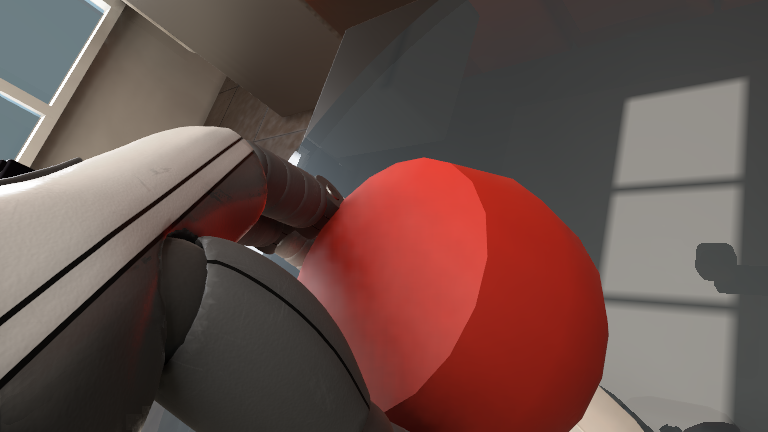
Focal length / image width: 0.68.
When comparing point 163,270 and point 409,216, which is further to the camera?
point 409,216

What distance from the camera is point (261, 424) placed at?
84 millimetres

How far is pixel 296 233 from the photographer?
0.614 feet

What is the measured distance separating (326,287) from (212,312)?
0.063m

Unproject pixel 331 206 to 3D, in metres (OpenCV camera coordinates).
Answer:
(-0.017, -0.003, 0.169)

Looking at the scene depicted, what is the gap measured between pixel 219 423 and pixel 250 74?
2256 mm

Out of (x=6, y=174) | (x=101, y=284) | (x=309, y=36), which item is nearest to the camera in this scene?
(x=101, y=284)

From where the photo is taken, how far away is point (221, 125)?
9.552 feet

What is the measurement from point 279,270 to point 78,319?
0.118 ft

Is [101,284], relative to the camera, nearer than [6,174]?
Yes

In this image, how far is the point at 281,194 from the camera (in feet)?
0.487

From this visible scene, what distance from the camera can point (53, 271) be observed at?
0.204 ft

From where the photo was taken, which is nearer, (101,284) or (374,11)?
(101,284)

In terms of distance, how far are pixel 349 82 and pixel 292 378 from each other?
76.7cm

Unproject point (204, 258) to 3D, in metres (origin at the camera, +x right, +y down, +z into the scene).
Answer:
(-0.030, 0.007, 0.086)

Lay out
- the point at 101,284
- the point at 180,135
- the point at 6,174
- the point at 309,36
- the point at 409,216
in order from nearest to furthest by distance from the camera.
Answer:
the point at 101,284, the point at 180,135, the point at 409,216, the point at 6,174, the point at 309,36

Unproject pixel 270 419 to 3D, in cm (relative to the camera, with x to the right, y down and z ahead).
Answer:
(-1.8, 3.3, 8.4)

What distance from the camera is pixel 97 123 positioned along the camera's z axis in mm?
2669

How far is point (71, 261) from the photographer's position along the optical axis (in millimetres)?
65

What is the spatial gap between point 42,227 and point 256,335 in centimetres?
3.3

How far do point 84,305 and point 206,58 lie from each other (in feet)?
7.602

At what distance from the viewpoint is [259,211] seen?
4.70 inches

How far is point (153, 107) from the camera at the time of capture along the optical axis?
9.450 ft
